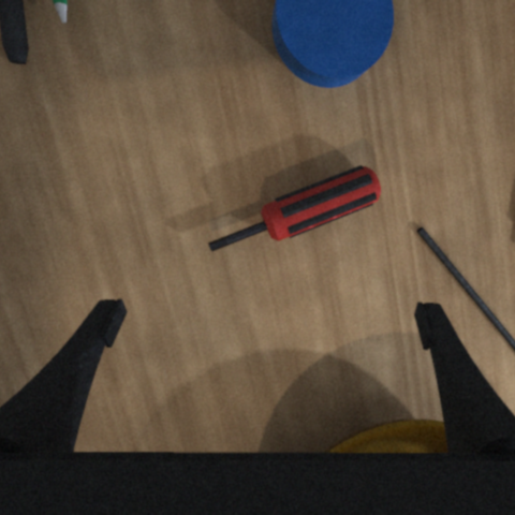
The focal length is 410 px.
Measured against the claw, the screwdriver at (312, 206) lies right.
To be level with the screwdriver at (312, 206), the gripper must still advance 94 millimeters.
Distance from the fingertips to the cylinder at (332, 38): 153 millimeters.
